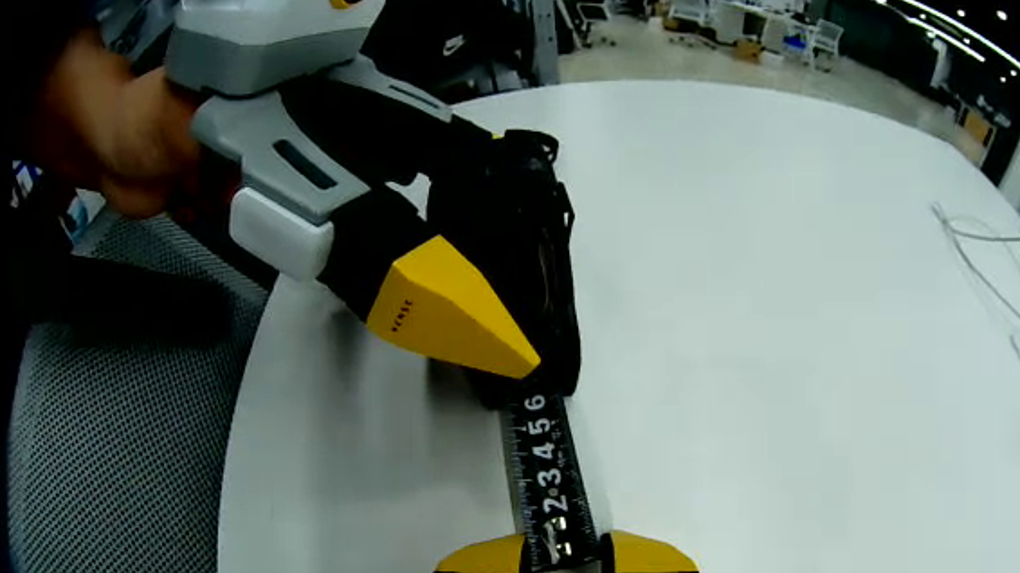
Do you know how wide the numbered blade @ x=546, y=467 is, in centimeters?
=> 2.0 centimeters
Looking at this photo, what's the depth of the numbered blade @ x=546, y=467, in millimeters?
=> 124 millimeters
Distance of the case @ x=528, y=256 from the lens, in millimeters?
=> 132 millimeters
